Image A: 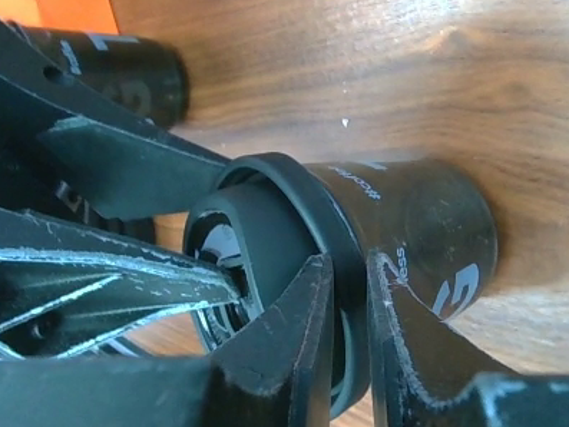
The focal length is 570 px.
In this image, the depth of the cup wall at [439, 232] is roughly 188mm.
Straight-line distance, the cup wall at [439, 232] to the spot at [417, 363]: 118mm.
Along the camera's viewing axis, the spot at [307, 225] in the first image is 158mm out.
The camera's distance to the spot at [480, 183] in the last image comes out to 219mm.
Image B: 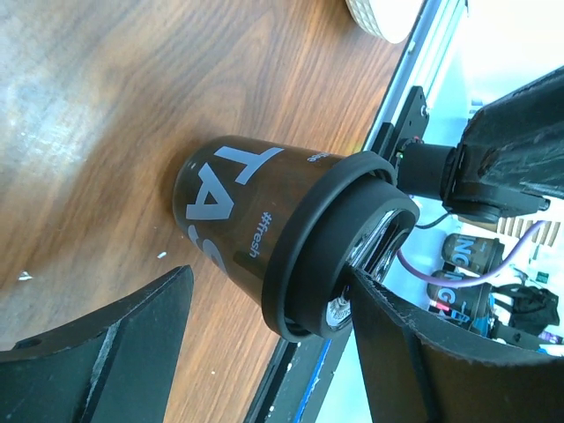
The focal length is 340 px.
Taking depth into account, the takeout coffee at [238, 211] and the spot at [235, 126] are 90mm apart.
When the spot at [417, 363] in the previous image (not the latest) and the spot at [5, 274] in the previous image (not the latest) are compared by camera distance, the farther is the spot at [5, 274] in the previous image (not the latest).
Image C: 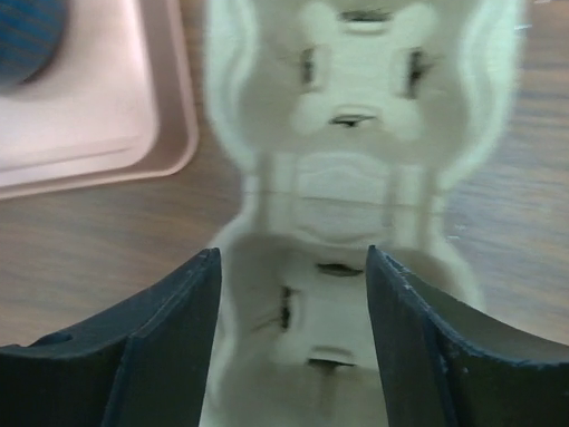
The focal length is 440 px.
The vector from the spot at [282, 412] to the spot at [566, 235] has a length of 156mm.
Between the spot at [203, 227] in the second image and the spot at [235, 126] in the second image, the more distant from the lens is the spot at [235, 126] in the second image.
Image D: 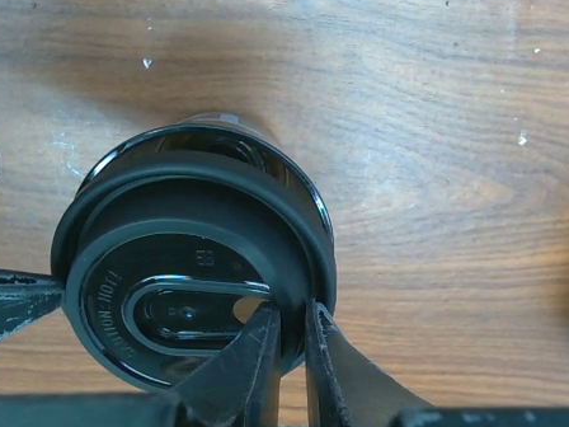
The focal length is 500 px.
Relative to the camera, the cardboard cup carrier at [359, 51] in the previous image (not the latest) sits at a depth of 187mm.
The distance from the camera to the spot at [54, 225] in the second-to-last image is 255mm.
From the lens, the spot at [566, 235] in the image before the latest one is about 207mm away.
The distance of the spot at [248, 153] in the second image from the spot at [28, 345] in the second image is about 116mm.
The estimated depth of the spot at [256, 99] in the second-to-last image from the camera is 164mm.
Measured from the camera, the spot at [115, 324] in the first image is 196mm away.
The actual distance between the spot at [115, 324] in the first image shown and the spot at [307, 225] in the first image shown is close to 80mm.
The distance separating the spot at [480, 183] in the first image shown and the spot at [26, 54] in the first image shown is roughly 169mm.
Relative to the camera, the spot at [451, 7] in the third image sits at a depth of 177mm.
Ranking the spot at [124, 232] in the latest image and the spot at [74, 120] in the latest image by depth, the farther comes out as the spot at [74, 120] in the latest image.
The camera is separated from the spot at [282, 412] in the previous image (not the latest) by 170mm.
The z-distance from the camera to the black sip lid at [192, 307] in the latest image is 146mm.
